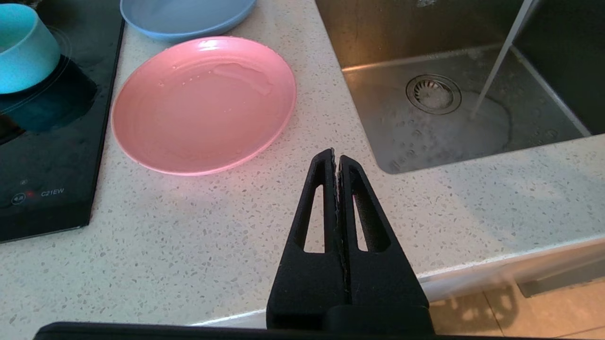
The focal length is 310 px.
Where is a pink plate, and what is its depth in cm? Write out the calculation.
Position in the image: (202, 109)
Endpoints: (119, 144), (289, 68)
Size in pixels = sqrt((289 - 119)^2 + (144 - 68)^2) = 186 px
Actual size: about 20.0 cm
Distance from the camera = focal length * actual size / size in pixels = 310 * 20.0 / 186 = 33.3 cm
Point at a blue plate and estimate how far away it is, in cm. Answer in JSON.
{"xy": [173, 20], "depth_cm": 46.3}
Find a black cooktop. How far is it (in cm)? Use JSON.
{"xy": [53, 114], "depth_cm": 36.4}
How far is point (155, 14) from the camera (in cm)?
46.7
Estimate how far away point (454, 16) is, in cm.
65.2
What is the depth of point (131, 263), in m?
0.268
